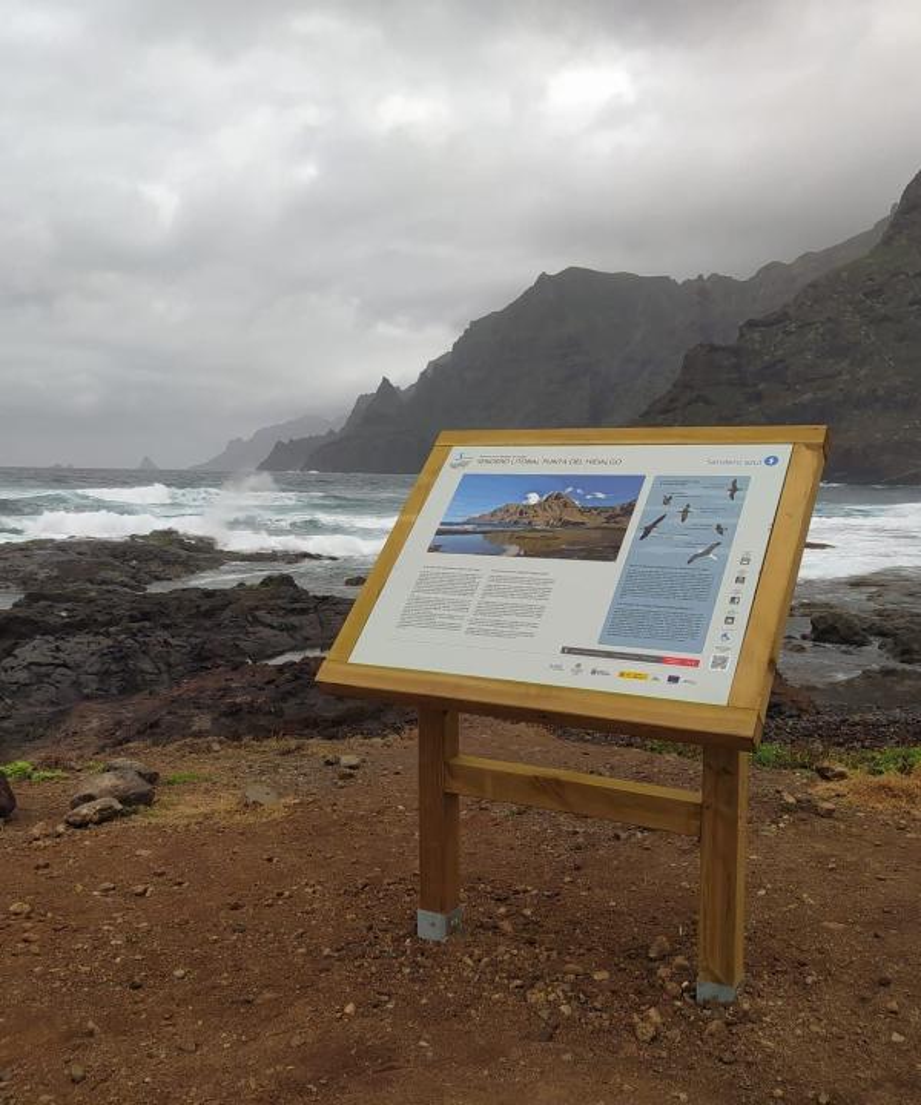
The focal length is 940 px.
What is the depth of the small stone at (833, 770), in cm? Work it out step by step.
Opposite edges: (813, 770), (848, 771)
Actual size ≈ 22.3 cm
Size in the image = sqrt((848 - 813)^2 + (771 - 770)^2) = 35 px
Depth = focal length * actual size / size in the image = 940 * 22.3 / 35 = 598.9 cm
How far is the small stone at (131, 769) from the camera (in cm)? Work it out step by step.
Opposite edges: (104, 763), (159, 779)
Actual size ≈ 35.9 cm
Size in the image = sqrt((159 - 104)^2 + (779 - 763)^2) = 57 px
Depth = focal length * actual size / size in the image = 940 * 35.9 / 57 = 592.0 cm
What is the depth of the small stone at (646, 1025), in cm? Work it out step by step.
Opposite edges: (648, 1008), (648, 1043)
Actual size ≈ 11.5 cm
Size in the image = 1043 - 1008 = 35 px
Depth = focal length * actual size / size in the image = 940 * 11.5 / 35 = 308.9 cm
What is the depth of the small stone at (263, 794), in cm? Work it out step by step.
Opposite edges: (243, 794), (278, 796)
Actual size ≈ 21.0 cm
Size in the image = sqrt((278 - 243)^2 + (796 - 794)^2) = 35 px
Depth = focal length * actual size / size in the image = 940 * 21.0 / 35 = 564.0 cm
